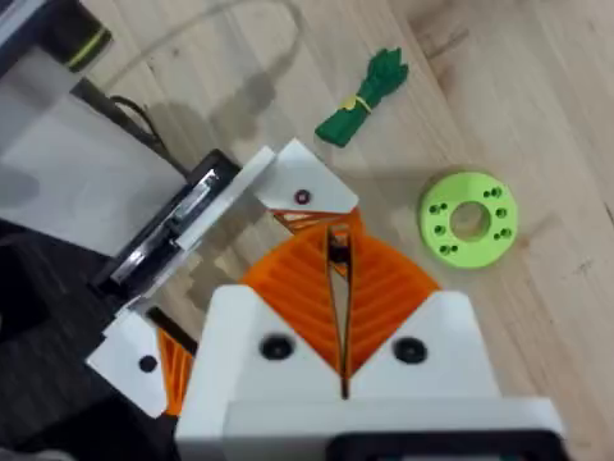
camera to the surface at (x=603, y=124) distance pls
~0.419 m

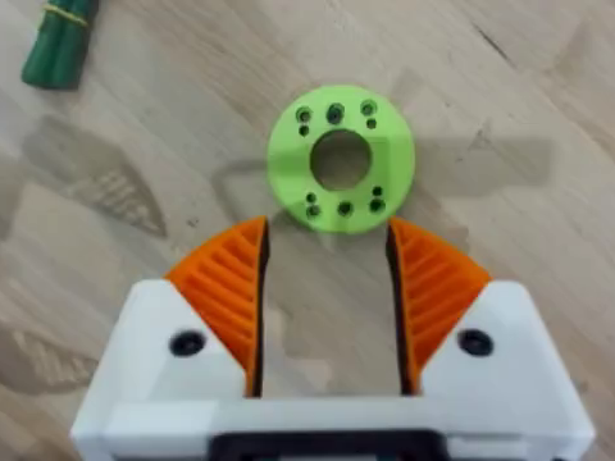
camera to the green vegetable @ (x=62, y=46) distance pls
~0.278 m

